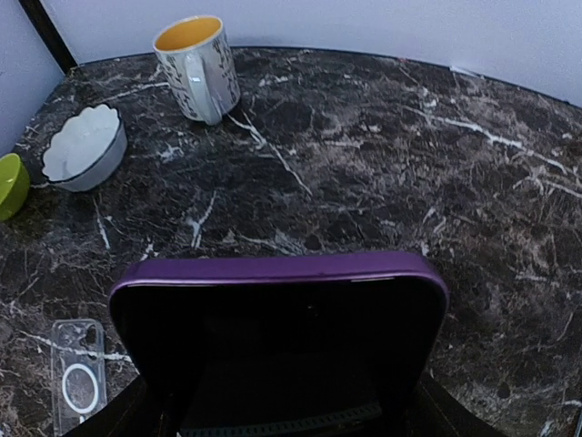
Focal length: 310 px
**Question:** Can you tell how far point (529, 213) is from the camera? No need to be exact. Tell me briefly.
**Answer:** Maybe 29 centimeters.

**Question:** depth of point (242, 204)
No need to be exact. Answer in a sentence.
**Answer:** It's 33 centimeters away.

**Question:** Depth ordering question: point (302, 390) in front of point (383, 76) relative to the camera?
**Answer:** yes

